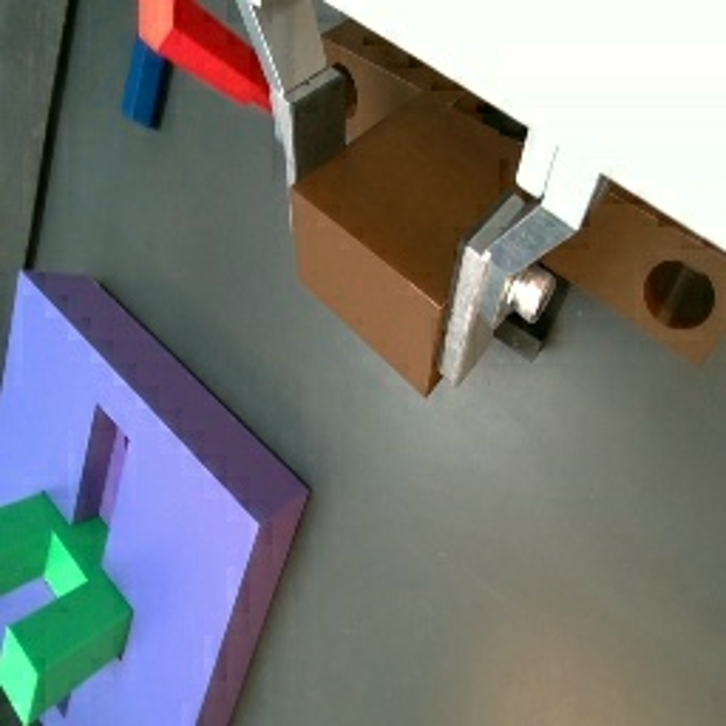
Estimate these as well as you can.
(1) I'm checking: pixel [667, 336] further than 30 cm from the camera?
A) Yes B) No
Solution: B
